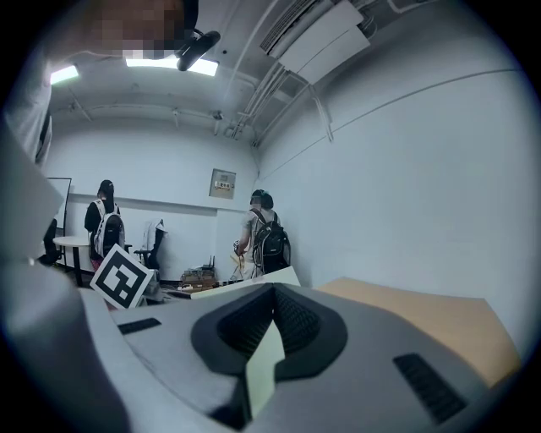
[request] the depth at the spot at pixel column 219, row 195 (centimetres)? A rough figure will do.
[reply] About 238 cm.
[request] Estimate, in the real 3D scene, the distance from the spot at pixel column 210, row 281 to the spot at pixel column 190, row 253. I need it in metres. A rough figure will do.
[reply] About 0.65 m.
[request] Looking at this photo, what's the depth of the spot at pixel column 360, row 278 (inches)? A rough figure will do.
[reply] About 33 in.
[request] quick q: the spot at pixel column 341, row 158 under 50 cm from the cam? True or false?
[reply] False.
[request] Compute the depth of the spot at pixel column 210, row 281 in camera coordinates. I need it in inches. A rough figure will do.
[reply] About 79 in.
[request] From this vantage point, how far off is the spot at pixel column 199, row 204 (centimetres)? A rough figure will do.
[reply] About 218 cm.
